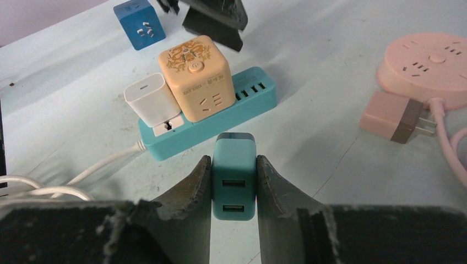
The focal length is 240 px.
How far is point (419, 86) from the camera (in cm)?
23.6
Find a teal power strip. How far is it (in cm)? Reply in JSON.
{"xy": [253, 83], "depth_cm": 27.2}
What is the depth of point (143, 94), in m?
0.225
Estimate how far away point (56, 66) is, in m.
0.433
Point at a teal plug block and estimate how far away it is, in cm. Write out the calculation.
Position in the image: (234, 157)
Edge pixels: (233, 132), (233, 220)
Size in pixels = 220 - 132 = 88 px
Physical size: about 5.3 cm
Distance = focal length * physical size / size in pixels = 240 * 5.3 / 88 = 14.5 cm
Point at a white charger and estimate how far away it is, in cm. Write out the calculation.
Position in the image: (148, 95)
Edge pixels: (140, 80), (163, 124)
Size in pixels = sqrt((163 - 140)^2 + (124 - 80)^2) = 50 px
Physical size: about 4.9 cm
Distance = focal length * physical size / size in pixels = 240 * 4.9 / 50 = 23.5 cm
